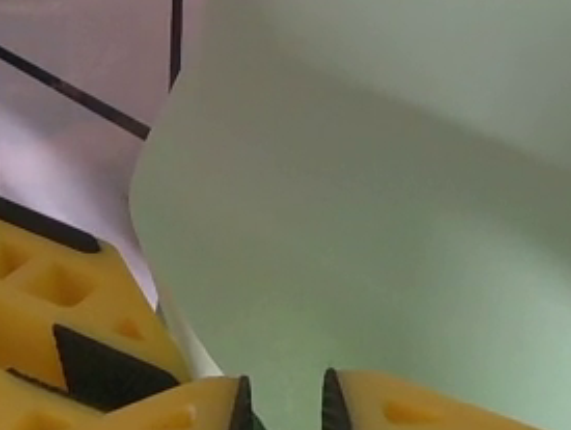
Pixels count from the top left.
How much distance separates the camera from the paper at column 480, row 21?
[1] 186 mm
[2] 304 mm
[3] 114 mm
3
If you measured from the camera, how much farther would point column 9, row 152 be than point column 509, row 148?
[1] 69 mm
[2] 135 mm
2
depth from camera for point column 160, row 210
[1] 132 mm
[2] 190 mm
2
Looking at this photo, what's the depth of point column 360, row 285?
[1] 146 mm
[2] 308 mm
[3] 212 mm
1
